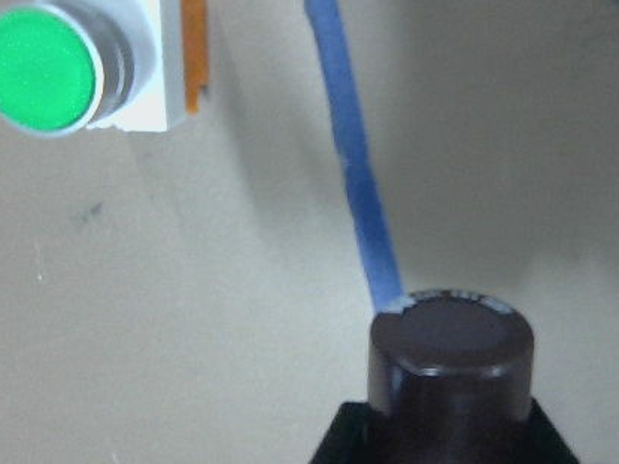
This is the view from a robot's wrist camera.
[INFO] depth to the point at (603, 145) (inches): 7.1
[INFO] proximity winner the point at (20, 214) vs the point at (99, 93): point at (99, 93)
[INFO] shallower of the point at (46, 245) and the point at (613, 240): point at (613, 240)
[INFO] direct distance the point at (20, 214)–the point at (594, 182) (inches): 6.7
[INFO] the point at (486, 229) camera range (inches): 7.6
[INFO] the point at (594, 182) distance to camera (inches): 7.2
